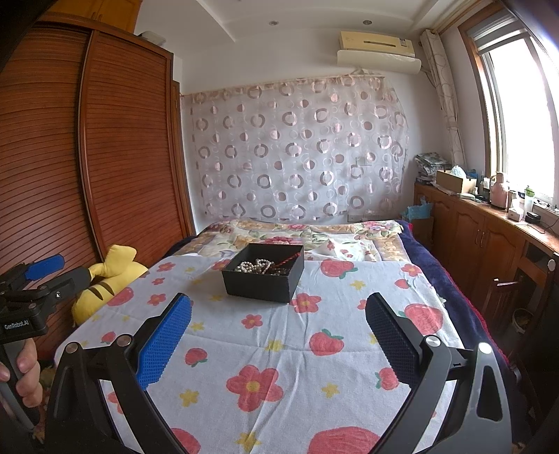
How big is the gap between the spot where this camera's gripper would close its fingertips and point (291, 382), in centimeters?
16.8

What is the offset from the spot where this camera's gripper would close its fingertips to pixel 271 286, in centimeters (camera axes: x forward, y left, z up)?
(23.1, 1.3, -5.0)

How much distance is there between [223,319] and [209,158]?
2.19 metres

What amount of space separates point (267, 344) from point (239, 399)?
0.10m

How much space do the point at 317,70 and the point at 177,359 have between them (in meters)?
2.40

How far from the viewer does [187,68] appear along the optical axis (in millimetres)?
1817

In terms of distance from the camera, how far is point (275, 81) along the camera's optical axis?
178.7 centimetres

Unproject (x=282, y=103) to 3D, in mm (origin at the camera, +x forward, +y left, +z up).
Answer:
(1866, -37, 1325)

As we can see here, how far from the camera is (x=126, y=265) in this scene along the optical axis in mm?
676

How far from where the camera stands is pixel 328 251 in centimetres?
109.4

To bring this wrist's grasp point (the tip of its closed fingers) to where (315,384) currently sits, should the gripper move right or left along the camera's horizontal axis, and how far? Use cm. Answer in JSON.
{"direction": "right", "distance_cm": 4.3}

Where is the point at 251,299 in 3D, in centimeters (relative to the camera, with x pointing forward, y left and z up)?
(38.5, 5.0, -11.9)

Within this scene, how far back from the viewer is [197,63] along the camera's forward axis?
178.5cm

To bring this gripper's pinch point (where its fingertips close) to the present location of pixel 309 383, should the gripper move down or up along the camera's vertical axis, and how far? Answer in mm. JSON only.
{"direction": "down", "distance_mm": 142}

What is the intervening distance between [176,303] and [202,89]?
8.519ft

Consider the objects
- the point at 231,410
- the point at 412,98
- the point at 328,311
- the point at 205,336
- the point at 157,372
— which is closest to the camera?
the point at 157,372

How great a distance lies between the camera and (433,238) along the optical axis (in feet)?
5.12

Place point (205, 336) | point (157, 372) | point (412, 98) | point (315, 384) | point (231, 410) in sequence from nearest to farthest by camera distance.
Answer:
point (157, 372) → point (231, 410) → point (315, 384) → point (205, 336) → point (412, 98)

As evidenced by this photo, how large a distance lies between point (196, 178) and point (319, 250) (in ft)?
5.86

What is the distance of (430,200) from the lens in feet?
5.25

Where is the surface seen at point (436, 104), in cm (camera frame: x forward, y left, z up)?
(152.8, -172.5, 143.0)

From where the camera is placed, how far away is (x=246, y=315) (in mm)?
344

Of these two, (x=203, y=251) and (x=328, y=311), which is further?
(x=203, y=251)

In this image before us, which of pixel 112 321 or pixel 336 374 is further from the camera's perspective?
pixel 112 321

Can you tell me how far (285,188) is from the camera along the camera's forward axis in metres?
2.18

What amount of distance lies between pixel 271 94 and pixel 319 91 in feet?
1.60

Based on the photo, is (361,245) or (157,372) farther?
(361,245)
